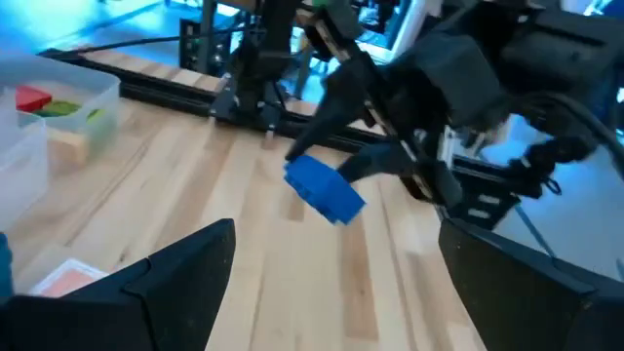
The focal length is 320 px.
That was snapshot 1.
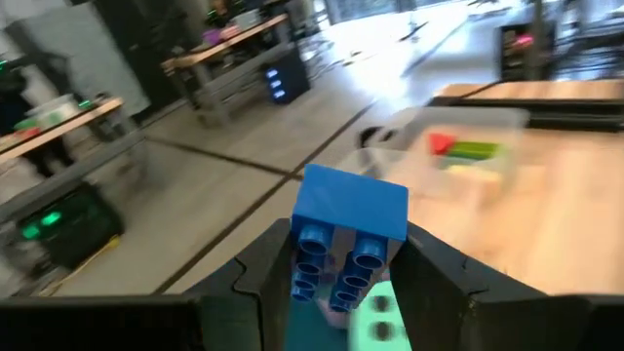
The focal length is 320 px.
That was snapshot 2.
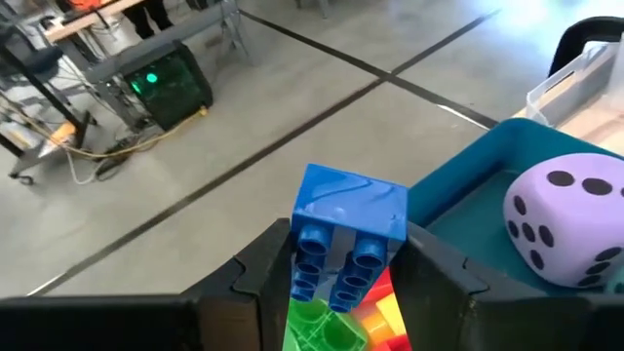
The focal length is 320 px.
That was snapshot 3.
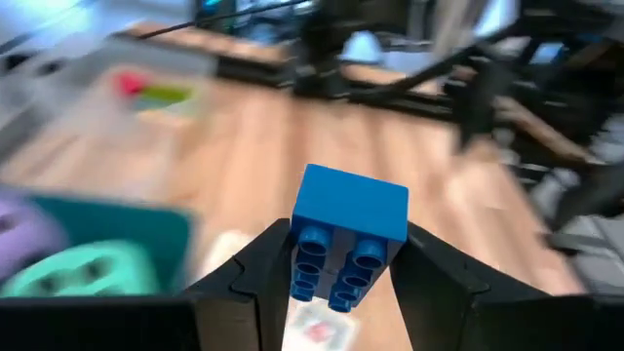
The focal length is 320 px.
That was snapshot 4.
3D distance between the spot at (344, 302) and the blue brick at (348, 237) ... 46 mm
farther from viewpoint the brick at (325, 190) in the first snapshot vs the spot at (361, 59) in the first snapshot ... The spot at (361, 59) in the first snapshot
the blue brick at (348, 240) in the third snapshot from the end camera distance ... 90 mm
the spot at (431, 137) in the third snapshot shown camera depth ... 1660 mm
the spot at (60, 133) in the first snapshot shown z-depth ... 362 mm
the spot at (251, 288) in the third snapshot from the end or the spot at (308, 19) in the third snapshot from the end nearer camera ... The spot at (251, 288) in the third snapshot from the end
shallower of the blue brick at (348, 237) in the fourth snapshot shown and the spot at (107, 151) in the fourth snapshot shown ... The blue brick at (348, 237) in the fourth snapshot shown
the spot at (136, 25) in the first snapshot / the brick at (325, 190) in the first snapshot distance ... 3786 mm
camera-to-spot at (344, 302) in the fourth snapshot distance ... 122 mm
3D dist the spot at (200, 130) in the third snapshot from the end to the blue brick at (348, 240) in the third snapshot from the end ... 4213 mm
